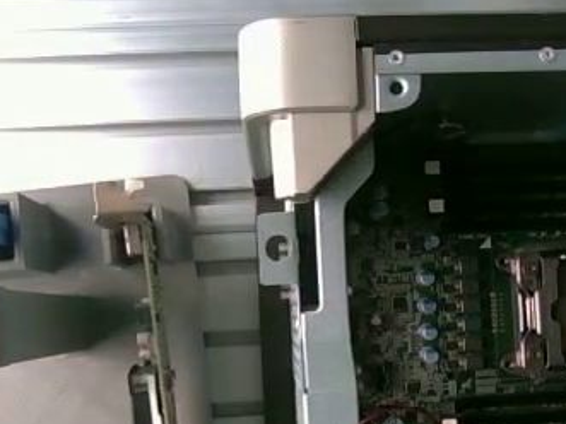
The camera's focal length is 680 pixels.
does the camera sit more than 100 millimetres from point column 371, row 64 Yep
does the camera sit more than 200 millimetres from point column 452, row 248 Yep
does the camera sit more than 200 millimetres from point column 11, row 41 Yep
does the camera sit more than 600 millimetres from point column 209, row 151 Nope
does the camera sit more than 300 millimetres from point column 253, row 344 Yep
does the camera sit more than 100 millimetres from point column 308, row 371 Yep
